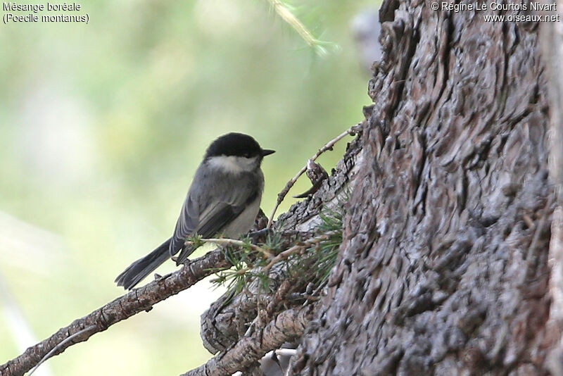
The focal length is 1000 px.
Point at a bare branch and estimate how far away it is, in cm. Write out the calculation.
Location: (305, 168)
Edge pixels: (266, 227), (359, 123)
Size in the image = √((359 - 266)² + (227 - 123)²) = 140 px
Real size ≈ 6.8 cm
Distance = focal length · real size / size in the image = 1000 · 6.8 / 140 = 48.6 cm
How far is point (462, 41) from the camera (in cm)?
38.3
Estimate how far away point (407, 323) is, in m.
0.356
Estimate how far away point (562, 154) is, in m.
0.321
